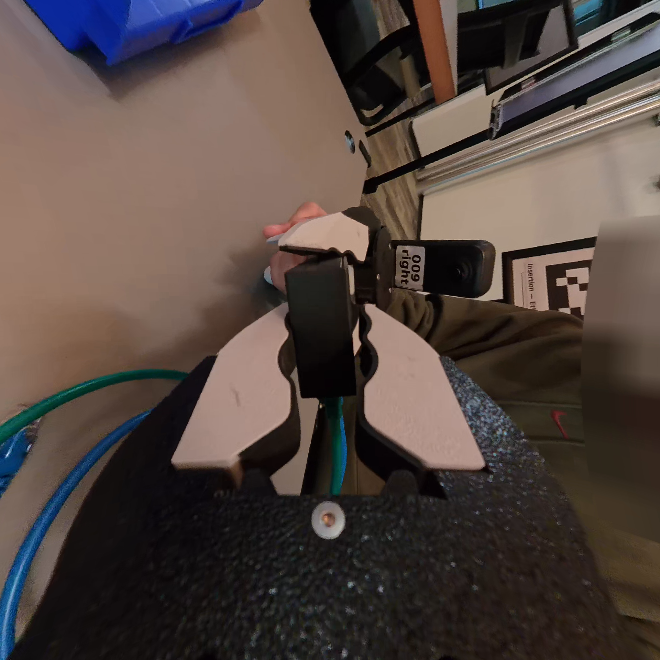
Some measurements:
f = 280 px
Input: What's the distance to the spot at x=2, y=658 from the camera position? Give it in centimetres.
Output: Roughly 12.5 centimetres
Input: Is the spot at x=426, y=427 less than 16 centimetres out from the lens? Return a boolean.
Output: True
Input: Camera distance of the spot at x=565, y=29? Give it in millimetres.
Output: Roughly 1051 millimetres
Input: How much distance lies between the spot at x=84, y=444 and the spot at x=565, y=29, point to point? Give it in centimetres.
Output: Roughly 182.3 centimetres
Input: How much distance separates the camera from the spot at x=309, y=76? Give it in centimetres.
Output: Roughly 38.3 centimetres
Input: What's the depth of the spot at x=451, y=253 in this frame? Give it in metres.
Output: Roughly 0.222 metres
